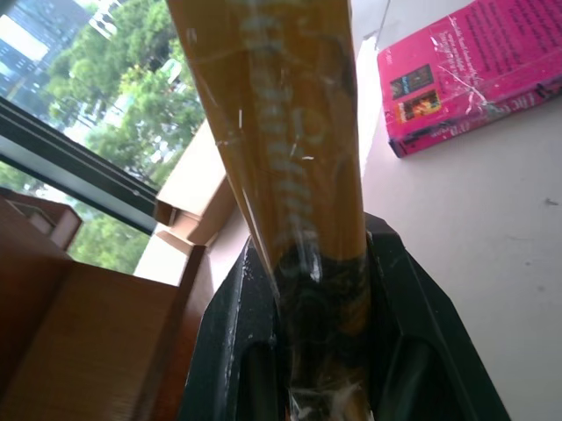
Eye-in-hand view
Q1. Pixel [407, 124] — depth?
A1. about 34.3 cm

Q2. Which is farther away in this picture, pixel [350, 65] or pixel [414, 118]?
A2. pixel [414, 118]

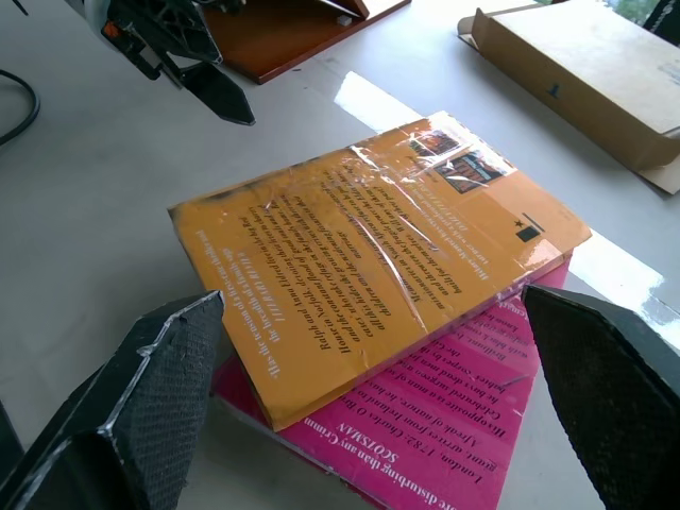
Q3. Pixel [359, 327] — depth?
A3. about 20.1 cm

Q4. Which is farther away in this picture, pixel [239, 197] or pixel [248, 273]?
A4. pixel [239, 197]

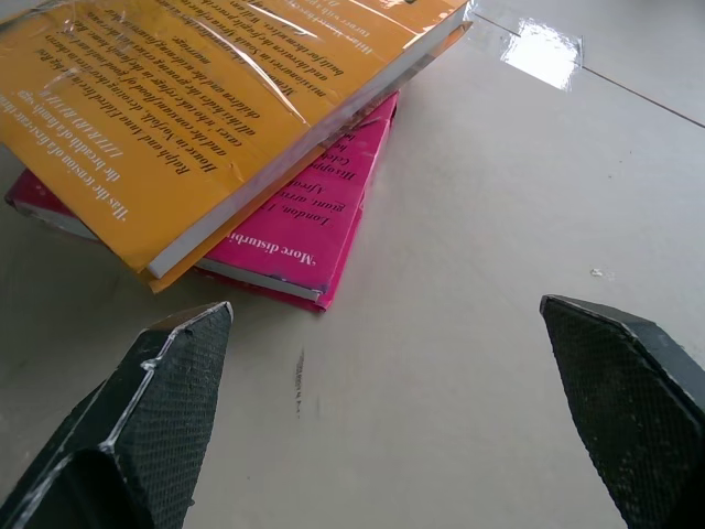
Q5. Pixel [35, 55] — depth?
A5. about 17.9 cm

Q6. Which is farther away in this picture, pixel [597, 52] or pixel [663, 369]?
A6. pixel [597, 52]

